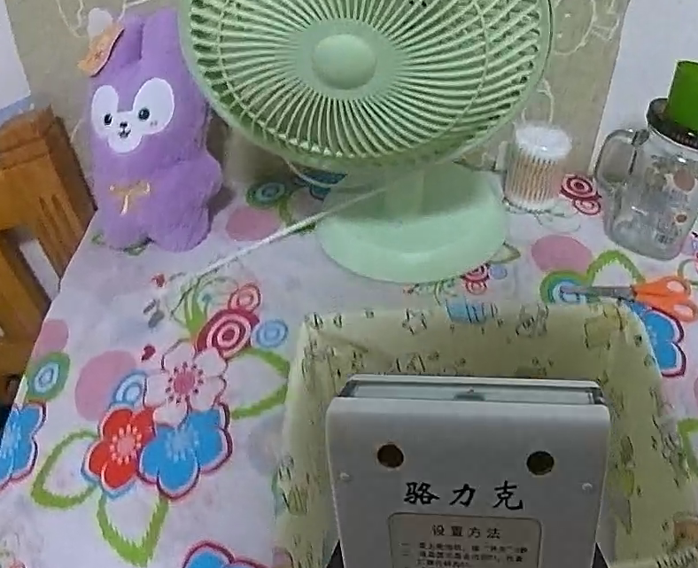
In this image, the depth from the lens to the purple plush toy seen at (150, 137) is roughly 45.7cm.
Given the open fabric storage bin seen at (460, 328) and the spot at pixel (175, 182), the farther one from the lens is the spot at pixel (175, 182).
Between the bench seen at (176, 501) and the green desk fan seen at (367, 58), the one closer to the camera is the green desk fan.
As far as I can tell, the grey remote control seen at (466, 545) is 7.9cm from the camera.
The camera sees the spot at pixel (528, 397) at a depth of 7.8cm.
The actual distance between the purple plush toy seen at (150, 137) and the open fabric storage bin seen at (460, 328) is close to 33.0cm.
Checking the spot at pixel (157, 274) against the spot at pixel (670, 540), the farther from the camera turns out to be the spot at pixel (157, 274).
